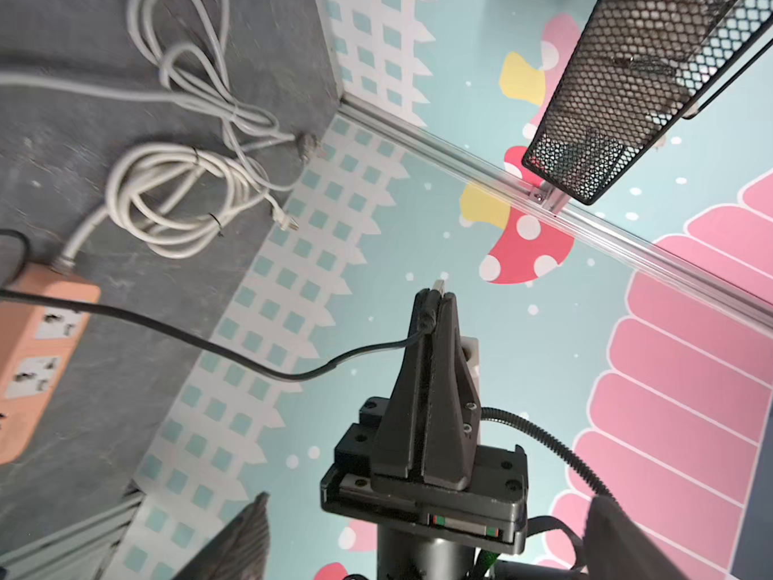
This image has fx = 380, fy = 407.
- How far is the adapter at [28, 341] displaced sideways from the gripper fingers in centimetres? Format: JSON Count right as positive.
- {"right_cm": -30.8}
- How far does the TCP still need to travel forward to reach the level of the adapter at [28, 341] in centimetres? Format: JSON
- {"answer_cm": 19.2}
